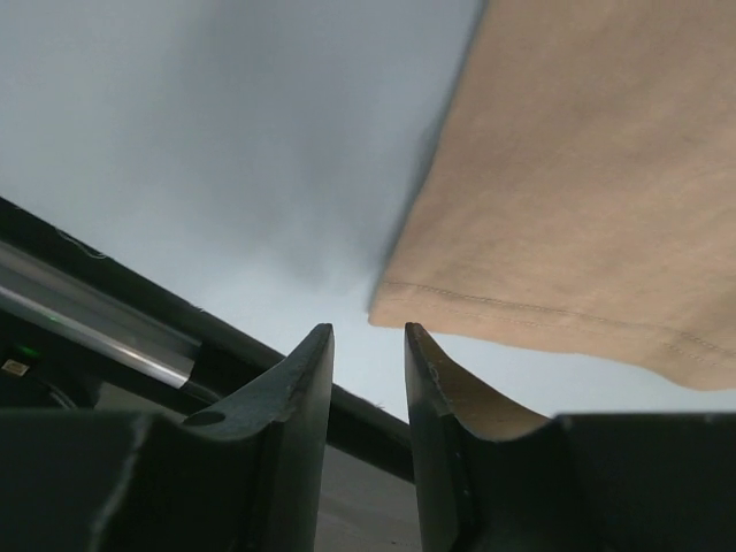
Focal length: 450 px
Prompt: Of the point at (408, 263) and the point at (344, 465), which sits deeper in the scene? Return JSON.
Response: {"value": "point at (344, 465)"}

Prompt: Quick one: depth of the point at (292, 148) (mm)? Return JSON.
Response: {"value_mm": 133}

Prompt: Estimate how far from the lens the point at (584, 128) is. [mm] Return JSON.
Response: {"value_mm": 128}

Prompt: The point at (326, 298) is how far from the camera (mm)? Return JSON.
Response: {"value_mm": 170}

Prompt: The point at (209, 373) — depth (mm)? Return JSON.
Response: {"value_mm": 200}

